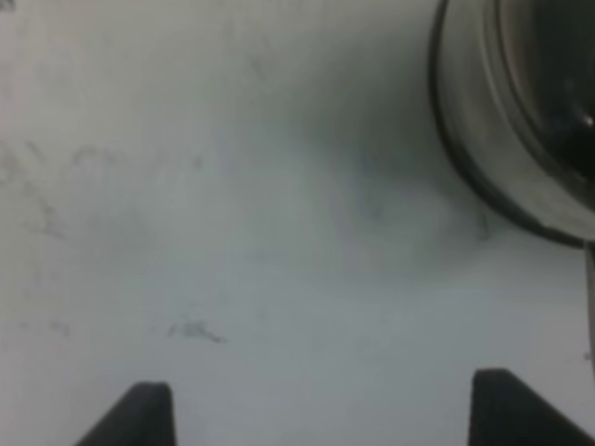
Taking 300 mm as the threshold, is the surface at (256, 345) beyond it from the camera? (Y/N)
N
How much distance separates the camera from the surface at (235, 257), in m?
Depth: 0.202 m.
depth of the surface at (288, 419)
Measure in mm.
Maybe 204 mm.
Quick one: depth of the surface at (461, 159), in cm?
About 18.6 cm.
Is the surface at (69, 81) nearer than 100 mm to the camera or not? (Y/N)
N
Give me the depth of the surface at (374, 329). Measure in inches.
I'd estimate 7.8 in.
